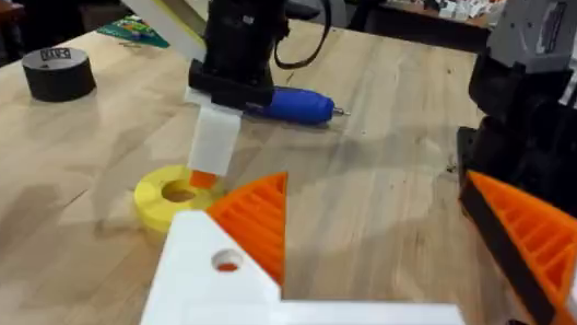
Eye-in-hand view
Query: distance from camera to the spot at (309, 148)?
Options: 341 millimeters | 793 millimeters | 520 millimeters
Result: 520 millimeters
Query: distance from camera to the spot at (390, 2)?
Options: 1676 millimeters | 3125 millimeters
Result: 1676 millimeters
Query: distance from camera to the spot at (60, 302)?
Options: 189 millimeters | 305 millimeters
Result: 305 millimeters
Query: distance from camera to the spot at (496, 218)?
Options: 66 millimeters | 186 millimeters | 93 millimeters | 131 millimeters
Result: 186 millimeters
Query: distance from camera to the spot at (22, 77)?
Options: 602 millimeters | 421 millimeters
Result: 602 millimeters
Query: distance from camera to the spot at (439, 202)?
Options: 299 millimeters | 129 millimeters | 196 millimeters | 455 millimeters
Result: 455 millimeters
